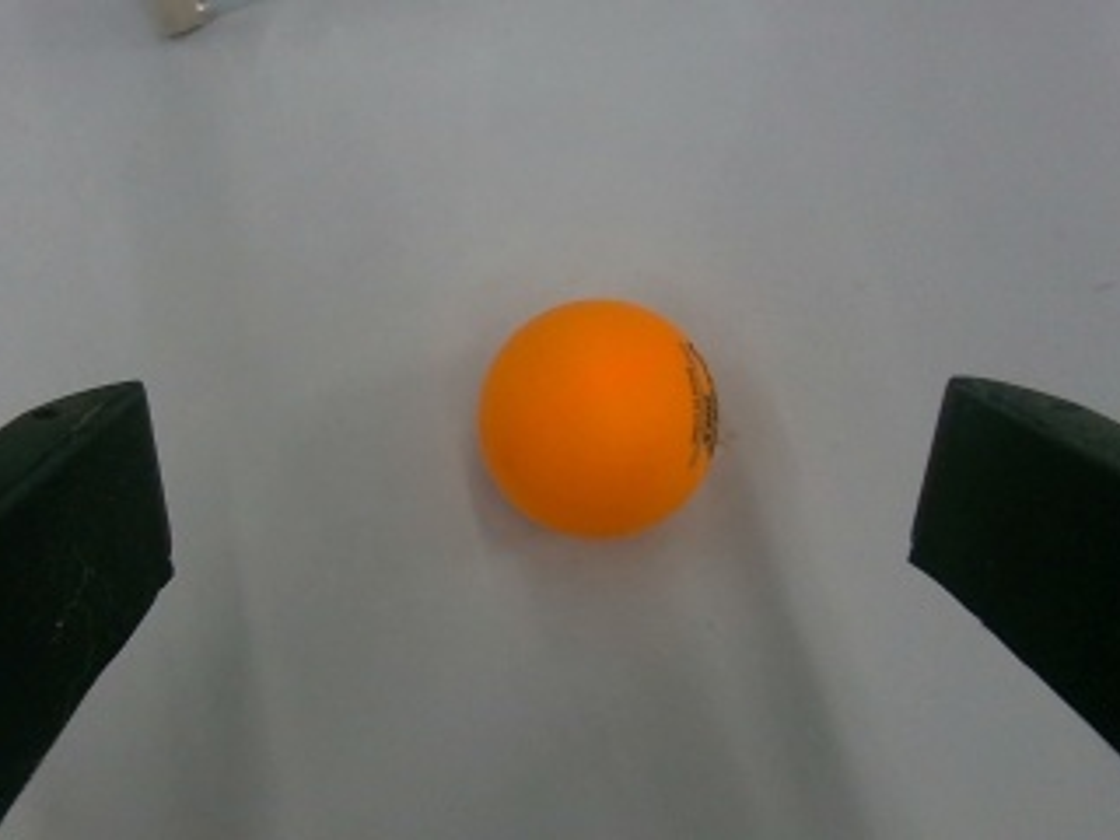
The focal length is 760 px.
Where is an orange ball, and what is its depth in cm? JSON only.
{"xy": [596, 421], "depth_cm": 11.6}
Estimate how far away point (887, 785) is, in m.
0.13
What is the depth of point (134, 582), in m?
0.08
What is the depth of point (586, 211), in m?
0.16
